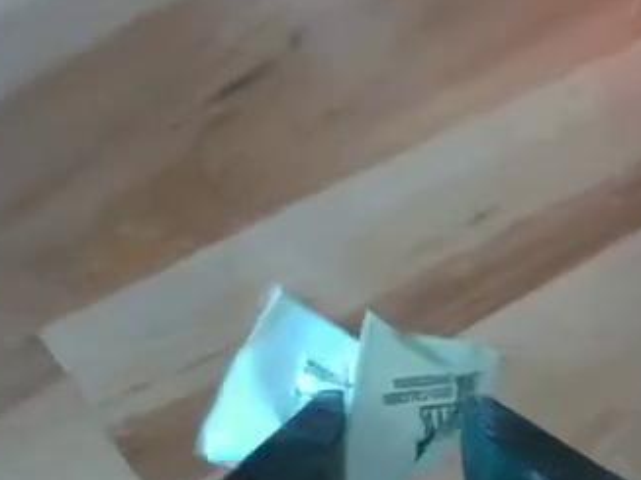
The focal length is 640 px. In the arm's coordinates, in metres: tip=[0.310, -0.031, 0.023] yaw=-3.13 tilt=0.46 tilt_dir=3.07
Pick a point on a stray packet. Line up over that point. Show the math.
Stray packet: at (295, 361)
Spot straight below the gripper: (363, 382)
Offset right in the picture ≈ -0.011 m
Offset up in the picture ≈ 0.003 m
Picture right, in the arm's axes = (cos(yaw), sin(yaw)) = (cos(-3.13), sin(-3.13)) = (-1.000, -0.012)
Picture up, in the arm's axes = (-sin(yaw), cos(yaw)) = (0.012, -1.000)
Move = offset right × picture right + offset up × picture up = -0.011 × (-1.000, -0.012) + 0.003 × (0.012, -1.000) = (0.011, -0.003) m
Target = tip + move = (0.310, -0.031) + (0.011, -0.003) = (0.321, -0.034) m
Distance to move = √(0.011² + (-0.003)²) = 0.011 m
Lined up before the move (within 0.02 m)? 0.011 < 0.02, so yes
